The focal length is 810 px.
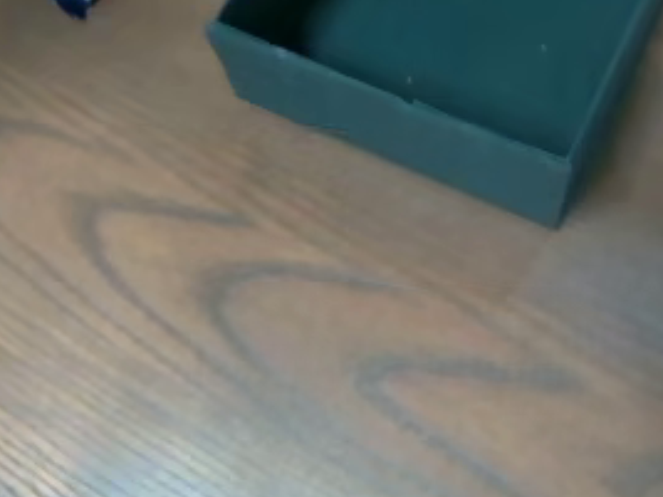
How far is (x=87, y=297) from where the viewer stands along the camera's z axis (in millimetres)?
457

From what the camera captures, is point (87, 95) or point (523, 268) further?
point (87, 95)

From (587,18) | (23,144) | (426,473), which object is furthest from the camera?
(23,144)

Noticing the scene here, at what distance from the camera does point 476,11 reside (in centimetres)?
48.1

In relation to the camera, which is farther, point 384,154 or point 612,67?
point 384,154

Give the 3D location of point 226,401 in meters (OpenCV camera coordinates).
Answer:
(-0.055, 0.081, 0.423)

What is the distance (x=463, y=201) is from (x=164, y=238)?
0.171 metres

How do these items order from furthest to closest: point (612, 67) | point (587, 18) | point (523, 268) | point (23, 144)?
1. point (23, 144)
2. point (587, 18)
3. point (523, 268)
4. point (612, 67)

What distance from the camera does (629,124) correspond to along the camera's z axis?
0.442m

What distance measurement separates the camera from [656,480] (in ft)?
1.236

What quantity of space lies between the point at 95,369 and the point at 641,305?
0.957 feet

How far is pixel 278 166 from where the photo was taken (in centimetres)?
46.7

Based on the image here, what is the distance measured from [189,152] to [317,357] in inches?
5.87

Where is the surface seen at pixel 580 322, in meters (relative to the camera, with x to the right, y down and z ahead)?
(0.127, 0.038, 0.408)

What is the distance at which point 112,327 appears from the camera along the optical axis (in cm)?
44.8

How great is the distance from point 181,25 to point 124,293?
0.586 ft

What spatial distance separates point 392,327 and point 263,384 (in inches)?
2.91

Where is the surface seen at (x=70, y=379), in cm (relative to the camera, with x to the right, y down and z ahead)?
(-14.3, 7.2, 44.1)

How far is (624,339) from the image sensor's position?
0.402 meters

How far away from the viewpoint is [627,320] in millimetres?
405

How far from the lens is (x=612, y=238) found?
16.58 inches

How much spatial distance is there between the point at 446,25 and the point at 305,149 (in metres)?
0.114

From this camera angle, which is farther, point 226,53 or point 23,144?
point 23,144
